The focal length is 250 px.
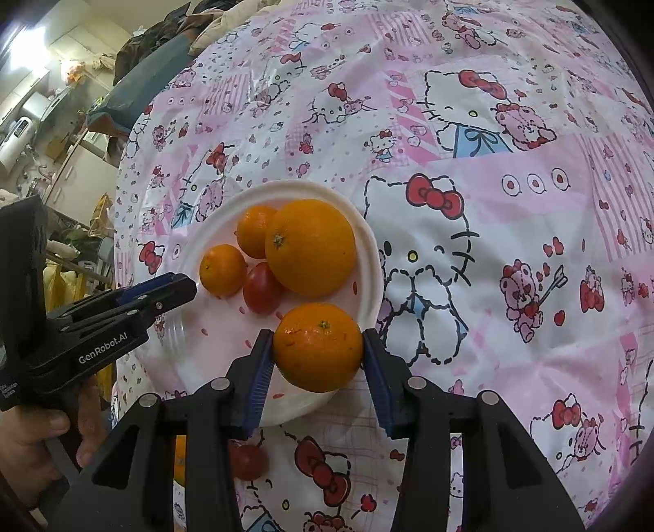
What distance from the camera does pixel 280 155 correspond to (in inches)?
8.88

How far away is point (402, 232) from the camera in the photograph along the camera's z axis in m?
0.16

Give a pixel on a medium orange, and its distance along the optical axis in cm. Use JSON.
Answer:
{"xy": [318, 348], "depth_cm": 9.9}

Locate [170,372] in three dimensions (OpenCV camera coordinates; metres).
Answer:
(-0.156, 0.106, 0.220)

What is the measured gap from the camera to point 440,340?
0.13 m

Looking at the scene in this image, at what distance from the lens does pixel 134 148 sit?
0.34 meters

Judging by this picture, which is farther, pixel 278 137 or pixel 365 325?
pixel 278 137

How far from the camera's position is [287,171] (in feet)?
0.75

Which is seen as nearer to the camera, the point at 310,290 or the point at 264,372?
the point at 264,372

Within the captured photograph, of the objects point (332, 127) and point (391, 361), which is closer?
point (391, 361)

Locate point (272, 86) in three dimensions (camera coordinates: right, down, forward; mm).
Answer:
(-68, -280, 302)

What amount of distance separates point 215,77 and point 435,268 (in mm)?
525

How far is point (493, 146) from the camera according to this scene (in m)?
0.14

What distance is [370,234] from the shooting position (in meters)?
0.16

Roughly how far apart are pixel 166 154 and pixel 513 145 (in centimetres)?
48.4

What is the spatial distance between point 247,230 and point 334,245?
0.08 metres

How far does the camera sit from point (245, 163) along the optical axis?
0.25 meters

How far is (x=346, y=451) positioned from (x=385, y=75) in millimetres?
362
